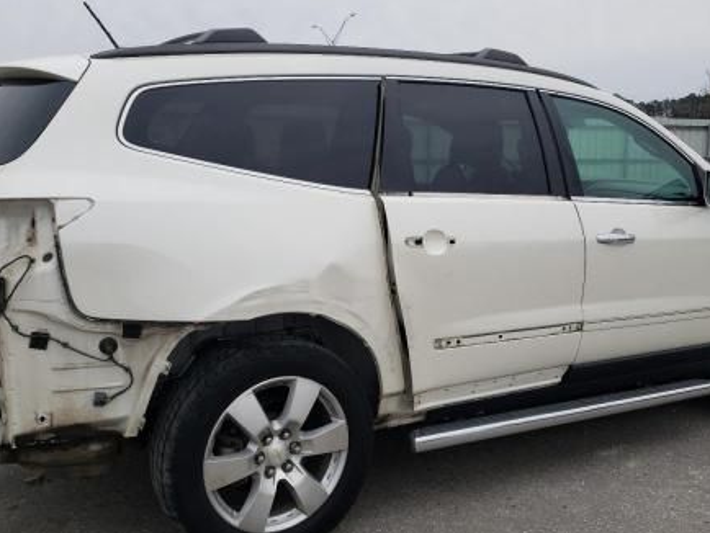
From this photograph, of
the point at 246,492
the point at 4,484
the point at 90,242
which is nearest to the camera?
the point at 90,242

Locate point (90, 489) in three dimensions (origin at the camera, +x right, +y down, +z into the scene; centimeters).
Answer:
(-118, 100, 353)

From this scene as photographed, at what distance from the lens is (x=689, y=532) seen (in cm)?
308

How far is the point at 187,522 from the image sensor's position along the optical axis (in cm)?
270

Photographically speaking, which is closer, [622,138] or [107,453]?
[107,453]

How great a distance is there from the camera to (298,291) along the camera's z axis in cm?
281

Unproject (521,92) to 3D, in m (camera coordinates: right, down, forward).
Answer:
(0.74, -0.77, 3.60)

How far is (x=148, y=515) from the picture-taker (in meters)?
3.27

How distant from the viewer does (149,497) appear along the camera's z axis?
3.44 meters

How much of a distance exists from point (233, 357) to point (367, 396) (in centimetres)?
59

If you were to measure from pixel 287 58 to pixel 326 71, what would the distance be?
0.16m

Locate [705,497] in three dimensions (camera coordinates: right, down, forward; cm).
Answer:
(152, 100, 339)

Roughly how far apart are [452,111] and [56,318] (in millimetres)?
1808

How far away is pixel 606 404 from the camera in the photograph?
3655mm

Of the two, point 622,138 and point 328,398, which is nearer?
point 328,398

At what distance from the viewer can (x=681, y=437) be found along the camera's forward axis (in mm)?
4120

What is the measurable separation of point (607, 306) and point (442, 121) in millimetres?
1137

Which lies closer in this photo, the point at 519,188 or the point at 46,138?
the point at 46,138

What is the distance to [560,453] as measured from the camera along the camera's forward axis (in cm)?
392

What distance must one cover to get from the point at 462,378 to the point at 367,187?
88 centimetres

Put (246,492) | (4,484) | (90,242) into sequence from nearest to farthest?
(90,242) → (246,492) → (4,484)

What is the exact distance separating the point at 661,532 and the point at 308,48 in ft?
7.72

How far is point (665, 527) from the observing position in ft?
10.3
